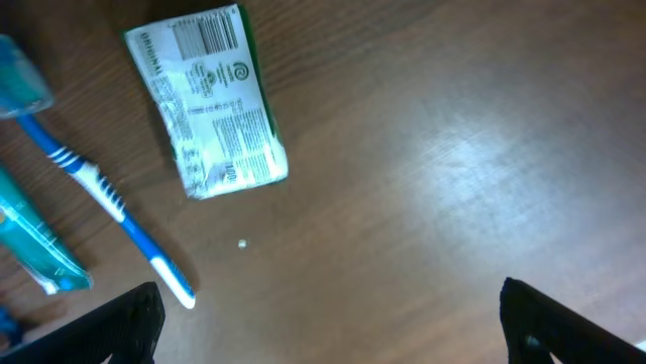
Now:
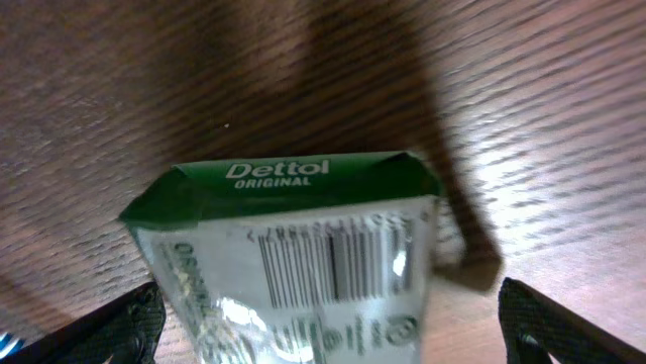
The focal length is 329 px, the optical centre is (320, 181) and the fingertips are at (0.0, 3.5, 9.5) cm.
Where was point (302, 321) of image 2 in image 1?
[196, 65]
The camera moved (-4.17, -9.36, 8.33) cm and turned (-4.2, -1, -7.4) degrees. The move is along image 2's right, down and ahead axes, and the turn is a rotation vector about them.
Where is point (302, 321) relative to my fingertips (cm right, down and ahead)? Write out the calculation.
Match in image 1: (196, 65)
Lens distortion: small
Corrected for the turn = (196, 65) rotated by (4.2, 1, 7.4) degrees = (217, 23)
Parallax in y = 23 - 321 = -298 px
Pixels from centre = 23 - 181 = -158 px
Depth = (focal length * move down - pixels from centre * move ahead) / parallax = (329 * (-9.36) - (-158) * 8.33) / (-298) = (-3079.44 - (-1316.14)) / (-298) = -1763.3 / (-298) = 5.9 cm
Right of the camera = (x - centre x) * depth / focal length = (302 - 320) * 5.9 / 329 = -0.3 cm
Down from the camera = (y - centre y) * depth / focal length = (321 - 181) * 5.9 / 329 = 2.5 cm
Offset = (right, down, depth) - fingertips = (-0.3, 2.5, 5.9) - (0.0, 3.5, 9.5) = (-0.3, -1.0, -3.6) cm
Would the fingertips close on that exact spot? no
